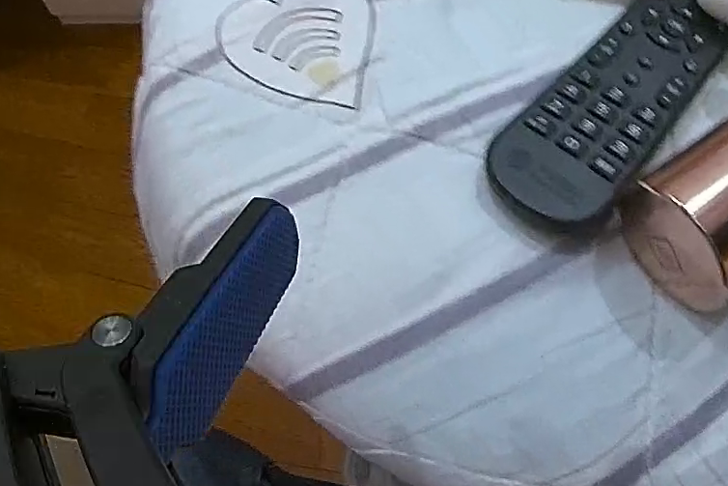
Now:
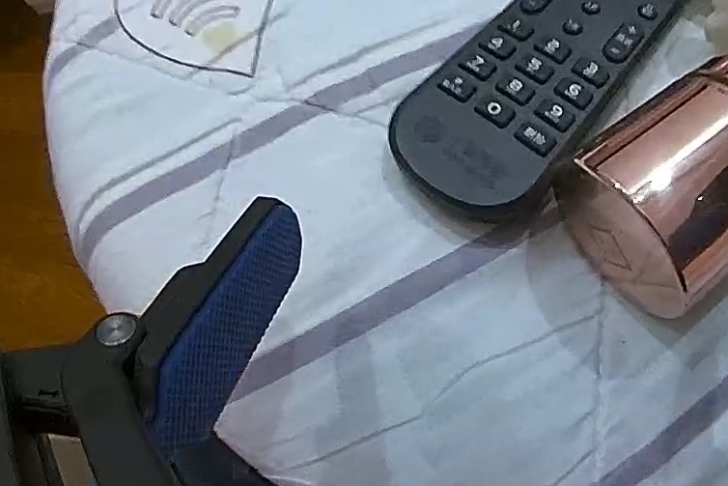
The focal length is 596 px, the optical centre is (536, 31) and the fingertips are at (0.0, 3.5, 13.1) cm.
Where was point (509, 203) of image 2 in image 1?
[586, 218]
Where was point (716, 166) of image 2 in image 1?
out of view
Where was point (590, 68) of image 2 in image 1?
[646, 112]
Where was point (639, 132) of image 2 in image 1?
[689, 164]
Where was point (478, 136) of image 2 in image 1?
[558, 165]
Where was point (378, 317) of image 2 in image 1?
[474, 310]
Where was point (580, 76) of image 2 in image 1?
[638, 118]
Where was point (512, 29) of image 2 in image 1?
[582, 78]
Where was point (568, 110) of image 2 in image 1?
[629, 145]
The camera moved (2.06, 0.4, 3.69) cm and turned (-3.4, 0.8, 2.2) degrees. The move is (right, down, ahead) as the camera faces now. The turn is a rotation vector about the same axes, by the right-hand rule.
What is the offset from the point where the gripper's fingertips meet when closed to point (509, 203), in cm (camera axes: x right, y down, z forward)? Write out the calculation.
Same point in image 1: (586, 218)
Lens distortion: small
With the camera's turn undone = (586, 218) rotated by (3.4, -0.8, -2.2) degrees = (583, 178)
Parallax in x = 583 - 509 = 74 px
Pixels from centre = 583 - 536 = 47 px
Depth = (focal length * move right - pixels from centre * move ahead) / parallax = (596 * 2.06 - 47 * 3.69) / 74 = (1227.76 - 173.43) / 74 = 1054.33 / 74 = 14.2 cm
Right of the camera = (x - centre x) * depth / focal length = (509 - 536) * 14.2 / 596 = -0.6 cm
Down from the camera = (y - centre y) * depth / focal length = (203 - 31) * 14.2 / 596 = 4.1 cm
From the fingertips = (right, down, depth) - fingertips = (-0.6, 4.1, 14.2) - (0.0, 3.5, 13.1) = (-0.6, 0.6, 1.1) cm
Between the fingers? maybe
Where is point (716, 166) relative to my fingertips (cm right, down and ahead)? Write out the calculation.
Same point in image 1: out of view, so can't triangulate
Estimated depth ≈ 12.0 cm
Right of the camera ≈ 3.8 cm
Down from the camera ≈ 2.9 cm
From the fingertips = (right, down, depth) - fingertips = (3.8, 2.9, 12.0) - (0.0, 3.5, 13.1) = (3.8, -0.6, -1.1) cm
Between the fingers? maybe
